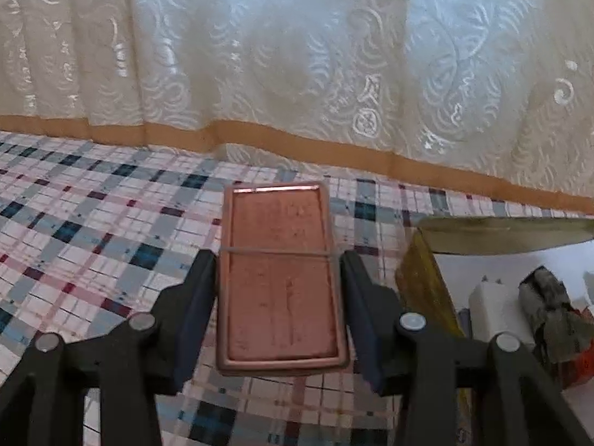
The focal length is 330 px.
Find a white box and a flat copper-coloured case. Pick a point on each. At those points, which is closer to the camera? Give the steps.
White box: pixel (489, 300), depth: about 15.8 cm
Flat copper-coloured case: pixel (278, 276), depth: about 10.6 cm
Depths: 10.6 < 15.8
Answer: flat copper-coloured case
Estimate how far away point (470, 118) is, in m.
0.294
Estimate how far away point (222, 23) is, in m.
0.312
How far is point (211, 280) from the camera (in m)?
0.105
